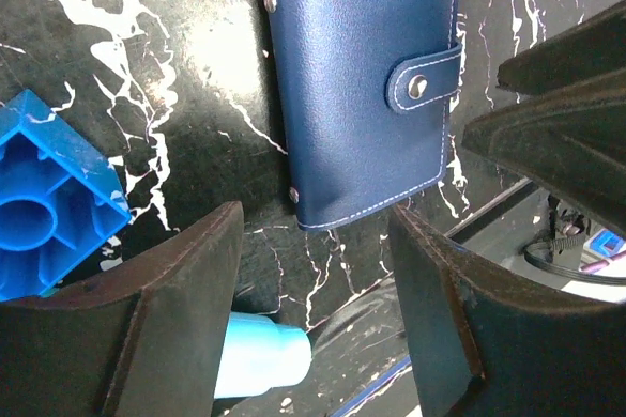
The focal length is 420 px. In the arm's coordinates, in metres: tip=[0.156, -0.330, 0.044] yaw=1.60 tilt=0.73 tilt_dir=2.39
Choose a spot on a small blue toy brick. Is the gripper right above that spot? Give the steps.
Small blue toy brick: pixel (55, 200)
Going straight down, the gripper lands at: (289, 195)
Offset right in the picture: about -0.075 m
Offset up in the picture: about 0.028 m
Picture right, in the arm's axes = (cos(yaw), sin(yaw)) = (cos(1.60), sin(1.60)) = (-0.029, 1.000)
Picture up, in the arm's axes = (-sin(yaw), cos(yaw)) = (-1.000, -0.029)
Move = offset right * picture right + offset up * picture up = -0.075 * (-0.029, 1.000) + 0.028 * (-1.000, -0.029) = (-0.026, -0.076) m
Target = tip + move = (0.156, -0.330) + (-0.026, -0.076) = (0.130, -0.406) m
Distance to move = sqrt((-0.026)^2 + (-0.076)^2) = 0.080 m
Lined up (within 0.02 m)? 0.080 >= 0.02, so no
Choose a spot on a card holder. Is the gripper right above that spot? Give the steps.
Card holder: pixel (362, 11)
Going straight down, the gripper lands at: (289, 195)
Offset right in the picture: about 0.024 m
Offset up in the picture: about 0.067 m
Picture right, in the arm's axes = (cos(yaw), sin(yaw)) = (cos(1.60), sin(1.60)) = (-0.029, 1.000)
Picture up, in the arm's axes = (-sin(yaw), cos(yaw)) = (-1.000, -0.029)
Move = offset right * picture right + offset up * picture up = 0.024 * (-0.029, 1.000) + 0.067 * (-1.000, -0.029) = (-0.068, 0.022) m
Target = tip + move = (0.156, -0.330) + (-0.068, 0.022) = (0.088, -0.308) m
Distance to move = sqrt((-0.068)^2 + 0.022^2) = 0.071 m
Lined up (within 0.02 m)? 0.071 >= 0.02, so no
